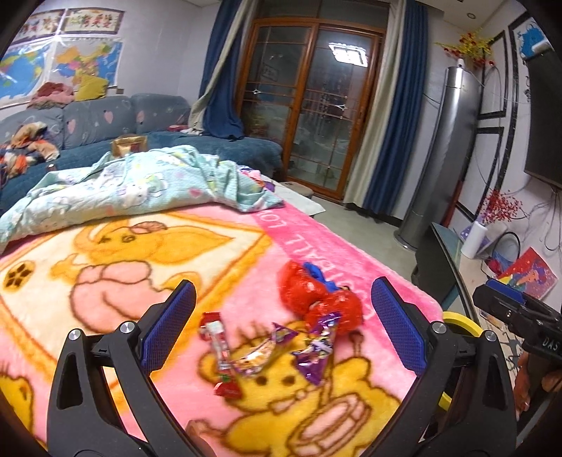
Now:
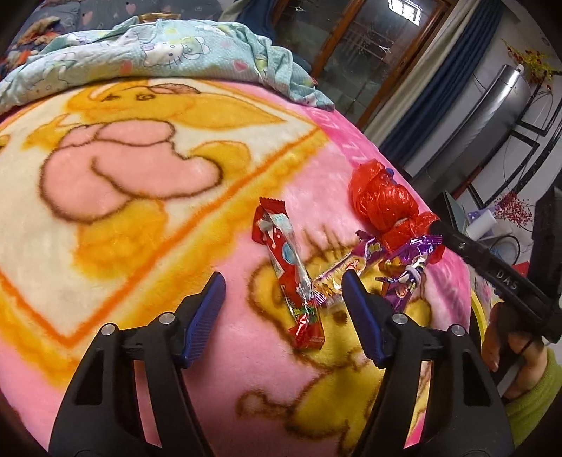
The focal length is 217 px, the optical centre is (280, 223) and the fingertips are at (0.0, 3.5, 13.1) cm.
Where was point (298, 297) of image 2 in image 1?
[219, 369]
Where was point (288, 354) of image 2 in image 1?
[222, 401]
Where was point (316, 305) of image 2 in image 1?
[234, 373]
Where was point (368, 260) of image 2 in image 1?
[280, 342]
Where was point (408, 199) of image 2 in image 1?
[315, 287]
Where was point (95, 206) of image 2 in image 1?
[110, 324]
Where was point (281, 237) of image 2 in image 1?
[211, 336]
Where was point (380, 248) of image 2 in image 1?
[288, 332]
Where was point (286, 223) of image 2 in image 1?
[218, 326]
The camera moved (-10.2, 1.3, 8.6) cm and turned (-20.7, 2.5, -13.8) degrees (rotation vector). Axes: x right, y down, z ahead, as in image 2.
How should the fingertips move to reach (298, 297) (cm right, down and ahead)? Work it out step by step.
In image 1: (219, 369)
Lens distortion: too large to triangulate
Estimated depth ≈ 11.7 cm
Right of the camera ≈ 1.0 cm
Down from the camera ≈ 4.2 cm
Offset = (right, down, depth) - fingertips = (1.0, 4.2, 11.7) - (0.0, 3.5, 13.1) = (1.0, 0.7, -1.4) cm
Between the fingers? yes
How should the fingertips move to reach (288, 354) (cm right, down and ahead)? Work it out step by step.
In image 1: (222, 401)
Lens distortion: too large to triangulate
Estimated depth ≈ 11.1 cm
Right of the camera ≈ 0.4 cm
Down from the camera ≈ 7.7 cm
Offset = (right, down, depth) - fingertips = (0.4, 7.7, 11.1) - (0.0, 3.5, 13.1) = (0.4, 4.2, -2.0) cm
Between the fingers? no
